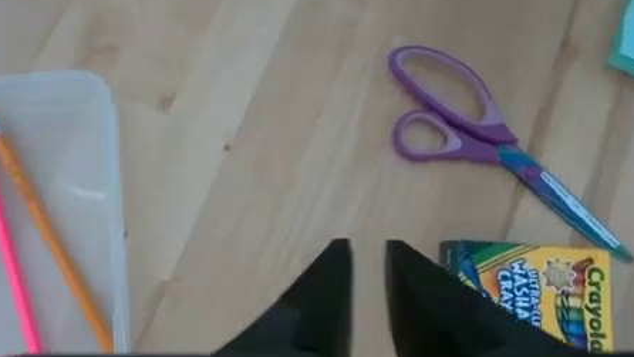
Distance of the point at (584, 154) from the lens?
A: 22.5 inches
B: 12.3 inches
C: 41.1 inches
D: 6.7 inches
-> B: 12.3 inches
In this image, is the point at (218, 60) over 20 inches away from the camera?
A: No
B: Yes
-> A: No
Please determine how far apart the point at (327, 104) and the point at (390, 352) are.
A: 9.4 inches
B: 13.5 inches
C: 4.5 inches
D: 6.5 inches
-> D: 6.5 inches
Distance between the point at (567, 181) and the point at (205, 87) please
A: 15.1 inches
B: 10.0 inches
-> B: 10.0 inches
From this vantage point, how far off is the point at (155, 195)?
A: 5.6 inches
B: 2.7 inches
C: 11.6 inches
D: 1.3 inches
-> C: 11.6 inches
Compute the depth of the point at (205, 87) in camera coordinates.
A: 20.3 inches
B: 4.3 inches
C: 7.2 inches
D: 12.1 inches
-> D: 12.1 inches
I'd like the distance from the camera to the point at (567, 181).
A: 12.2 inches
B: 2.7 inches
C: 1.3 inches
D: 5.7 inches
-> A: 12.2 inches
